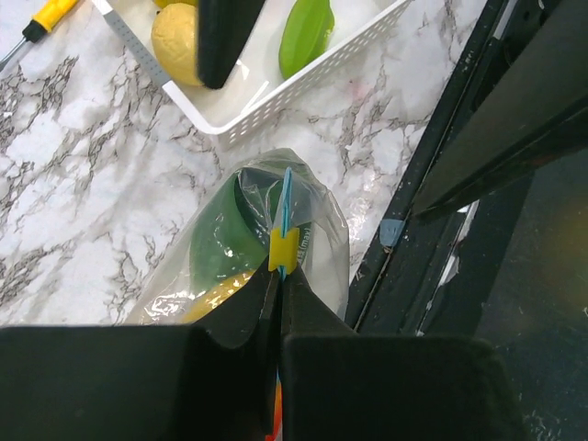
1. Need depth of the spot at (473,39) from the camera. (Unit: cm) Round it. Spell it out.
forty-six centimetres
2. Say which is more distant from the camera: the spot at (210,46) or the spot at (564,305).
the spot at (564,305)
3. Pick the farther one: the spot at (179,148) or the spot at (561,212).
the spot at (561,212)
4. Estimate, in the real 3D scene, the distance from the spot at (473,39) to the spot at (561,212). (Unit: cm) Round it. Spell it out.
twenty-five centimetres
5. Could you estimate how far the spot at (315,129) is from the camera (cm)? Round it. Spell it out.
forty-one centimetres
6. how far the spot at (210,46) from the spot at (315,129)
(Unit: cm) Round it. Spell it out.
thirty-three centimetres
